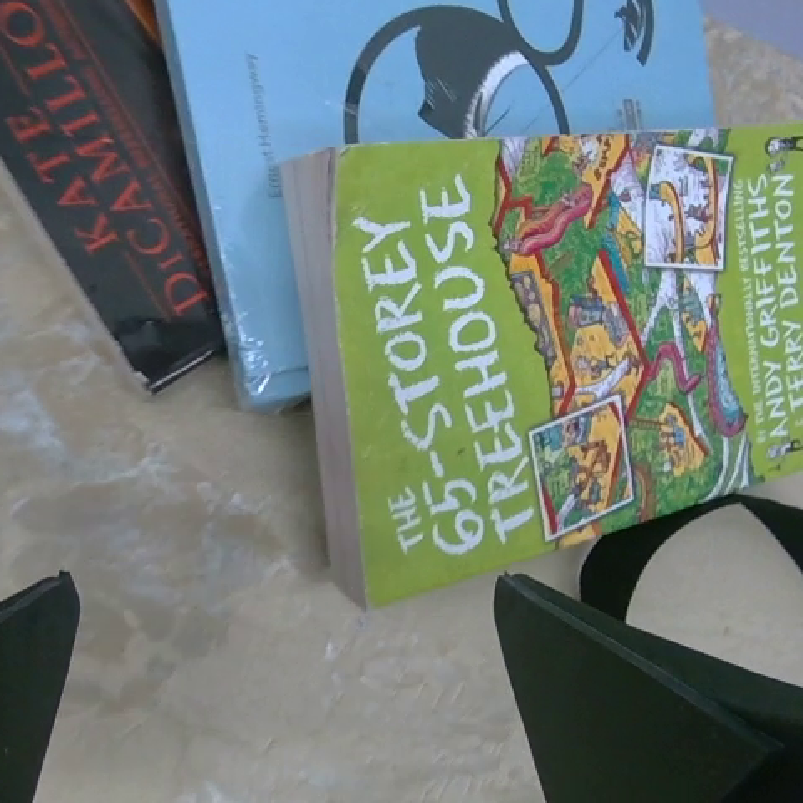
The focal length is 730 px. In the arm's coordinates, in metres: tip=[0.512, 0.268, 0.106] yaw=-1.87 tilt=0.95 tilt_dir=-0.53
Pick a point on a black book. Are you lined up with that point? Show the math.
Black book: pixel (77, 168)
Where the gripper would land if lowered straight down: (205, 574)
Gap right in the image ~ -0.044 m
Gap up in the image ~ 0.115 m
Image right, in the arm's axes = (cos(yaw), sin(yaw)) = (cos(-1.87), sin(-1.87)) = (-0.295, -0.956)
Image up, in the arm's axes = (-sin(yaw), cos(yaw)) = (0.956, -0.295)
Move = gap right * image right + gap up * image up = -0.044 * (-0.295, -0.956) + 0.115 * (0.956, -0.295) = (0.123, 0.008) m
New position = tip + move = (0.512, 0.268) + (0.123, 0.008) = (0.635, 0.276) m
Length of the move = sqrt(0.123**2 + 0.008**2) = 0.123 m
Lined up (within 0.02 m)? 0.123 >= 0.02, so no
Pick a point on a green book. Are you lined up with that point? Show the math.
Green book: pixel (562, 335)
Where the gripper would land if lowered straight down: (205, 574)
Gap right in the image ~ 0.101 m
Gap up in the image ~ 0.071 m
Image right, in the arm's axes = (cos(yaw), sin(yaw)) = (cos(-1.87), sin(-1.87)) = (-0.295, -0.956)
Image up, in the arm's axes = (-sin(yaw), cos(yaw)) = (0.956, -0.295)
Move = gap right * image right + gap up * image up = 0.101 * (-0.295, -0.956) + 0.071 * (0.956, -0.295) = (0.038, -0.118) m
New position = tip + move = (0.512, 0.268) + (0.038, -0.118) = (0.550, 0.150) m
Length of the move = sqrt(0.038**2 + (-0.118)**2) = 0.124 m
Lined up (within 0.02 m)? 0.124 >= 0.02, so no
